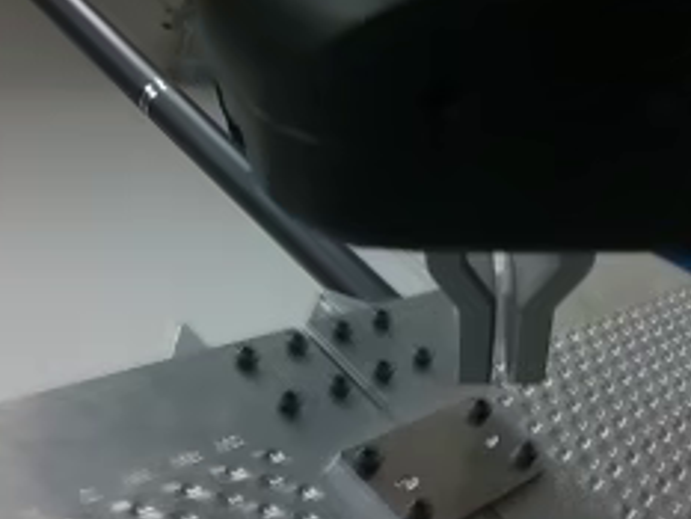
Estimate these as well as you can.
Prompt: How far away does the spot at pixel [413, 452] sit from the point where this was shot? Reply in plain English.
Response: It's about 0.38 m away.

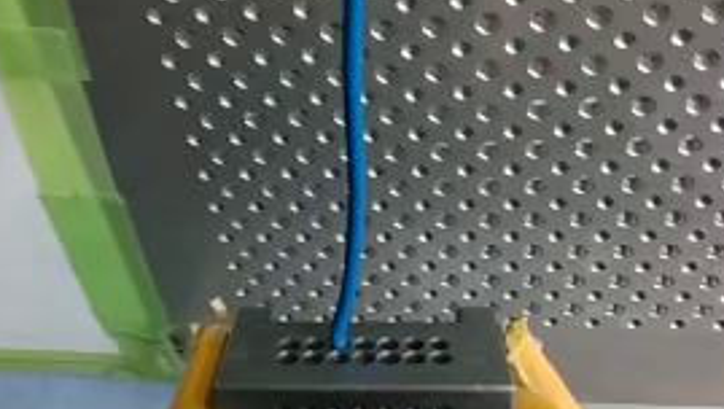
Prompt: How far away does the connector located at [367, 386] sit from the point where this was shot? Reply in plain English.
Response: It's about 0.11 m away.

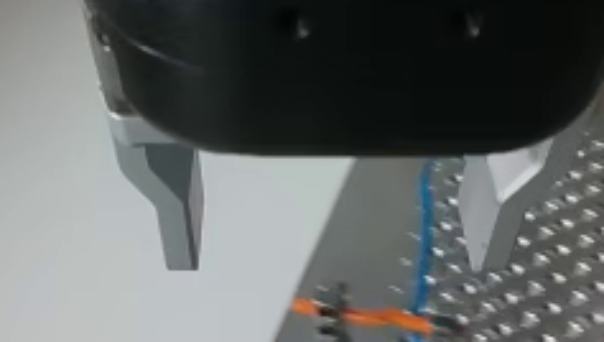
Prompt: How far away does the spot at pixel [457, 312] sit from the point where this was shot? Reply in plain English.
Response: It's about 0.38 m away.

